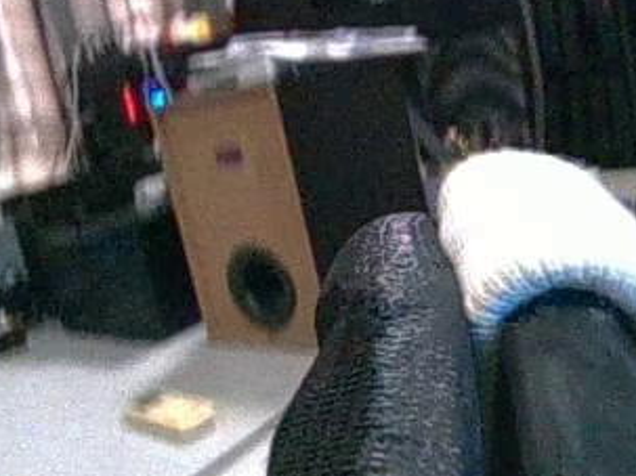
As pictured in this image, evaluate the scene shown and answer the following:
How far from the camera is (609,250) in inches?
2.82

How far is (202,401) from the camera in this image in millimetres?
948

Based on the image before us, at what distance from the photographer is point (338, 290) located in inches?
3.07

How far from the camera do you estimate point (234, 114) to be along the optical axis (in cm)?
96.1

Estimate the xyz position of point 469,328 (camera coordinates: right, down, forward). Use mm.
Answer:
(13, 8, 71)

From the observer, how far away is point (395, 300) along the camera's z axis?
0.232 feet

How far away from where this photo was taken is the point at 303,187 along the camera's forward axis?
3.100 ft

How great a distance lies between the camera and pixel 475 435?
2.44 inches

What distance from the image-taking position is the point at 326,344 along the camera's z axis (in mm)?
73

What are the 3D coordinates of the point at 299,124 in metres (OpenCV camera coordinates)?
(-0.021, -0.124, 0.939)

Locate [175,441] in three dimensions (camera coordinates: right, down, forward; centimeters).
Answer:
(-14.6, 21.0, 89.6)

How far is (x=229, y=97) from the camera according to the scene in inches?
37.71
